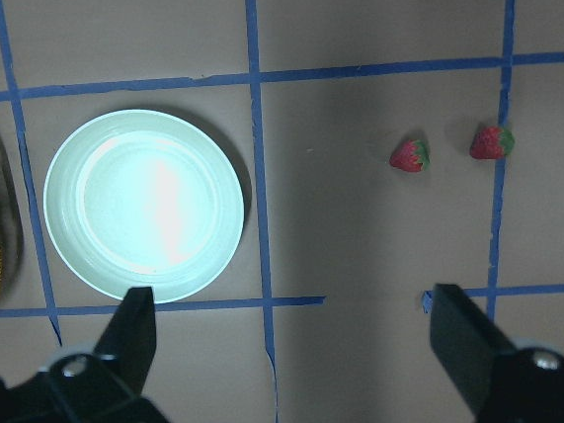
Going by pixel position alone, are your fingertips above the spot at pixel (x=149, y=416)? yes
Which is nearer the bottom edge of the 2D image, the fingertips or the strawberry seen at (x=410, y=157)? the fingertips
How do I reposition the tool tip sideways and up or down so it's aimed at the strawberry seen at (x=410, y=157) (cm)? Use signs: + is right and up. [+12.3, +0.8]
